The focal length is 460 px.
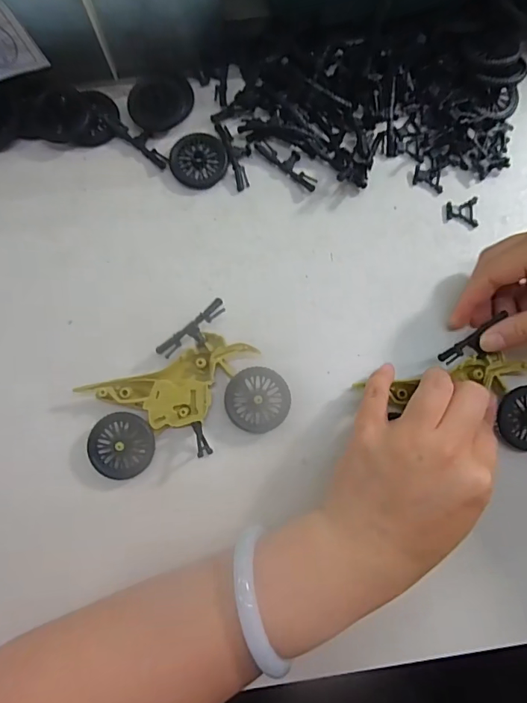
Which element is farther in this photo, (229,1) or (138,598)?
(229,1)

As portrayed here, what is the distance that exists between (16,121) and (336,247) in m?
0.222

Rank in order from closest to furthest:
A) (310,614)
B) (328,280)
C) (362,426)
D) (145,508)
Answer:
1. (310,614)
2. (362,426)
3. (145,508)
4. (328,280)

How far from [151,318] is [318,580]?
0.573 ft

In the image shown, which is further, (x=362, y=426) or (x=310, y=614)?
(x=362, y=426)

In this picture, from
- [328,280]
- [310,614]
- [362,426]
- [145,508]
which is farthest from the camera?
[328,280]

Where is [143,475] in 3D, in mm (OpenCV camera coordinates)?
(-71, 73, 271)

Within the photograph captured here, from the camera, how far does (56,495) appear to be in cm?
27.1

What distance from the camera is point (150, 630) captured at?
205 mm

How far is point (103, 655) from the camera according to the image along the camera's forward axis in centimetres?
19.9

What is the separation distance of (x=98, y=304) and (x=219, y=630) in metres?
0.194

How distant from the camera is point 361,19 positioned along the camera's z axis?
0.312 metres

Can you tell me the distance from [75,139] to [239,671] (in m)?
0.316

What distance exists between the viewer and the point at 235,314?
28.9 cm

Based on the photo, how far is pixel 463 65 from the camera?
0.300 meters

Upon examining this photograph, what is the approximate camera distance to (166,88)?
0.299 metres

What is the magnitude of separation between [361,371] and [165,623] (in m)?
0.171

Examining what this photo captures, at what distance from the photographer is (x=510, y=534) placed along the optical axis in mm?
276

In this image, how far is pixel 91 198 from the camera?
0.299 metres

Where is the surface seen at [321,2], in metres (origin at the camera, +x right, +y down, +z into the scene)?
(0.039, -0.236, 0.311)

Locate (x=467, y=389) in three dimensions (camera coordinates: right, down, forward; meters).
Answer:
(0.104, 0.020, 0.234)

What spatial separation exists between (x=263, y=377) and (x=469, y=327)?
0.441ft
